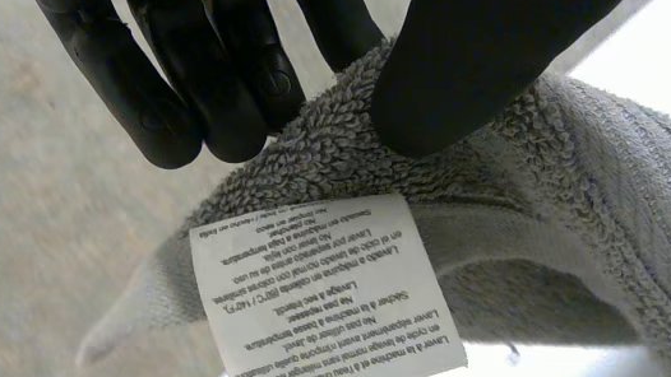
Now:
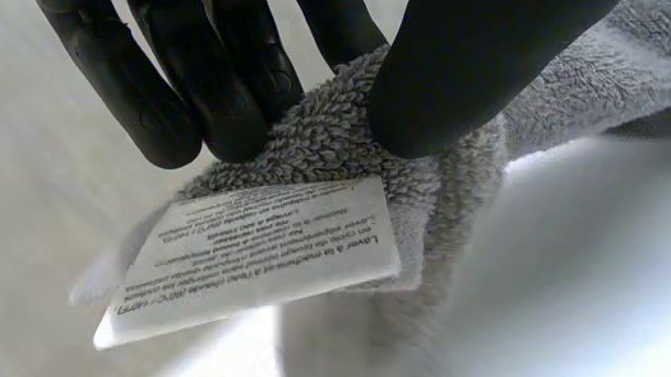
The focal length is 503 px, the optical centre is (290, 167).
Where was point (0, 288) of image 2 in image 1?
[31, 260]
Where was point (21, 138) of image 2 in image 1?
[40, 111]
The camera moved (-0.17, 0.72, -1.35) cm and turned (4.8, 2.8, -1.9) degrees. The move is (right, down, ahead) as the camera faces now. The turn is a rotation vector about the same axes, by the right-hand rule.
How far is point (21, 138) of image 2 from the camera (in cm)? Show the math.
Match in image 1: (40, 111)
Lens distortion: small
With the camera's turn undone = (40, 111) rotated by (-4.8, -2.8, 1.9) degrees = (12, 144)
Disparity in x = 12 − 21 = -9 px, too small to triangulate
Estimated depth ≈ 54.5 cm
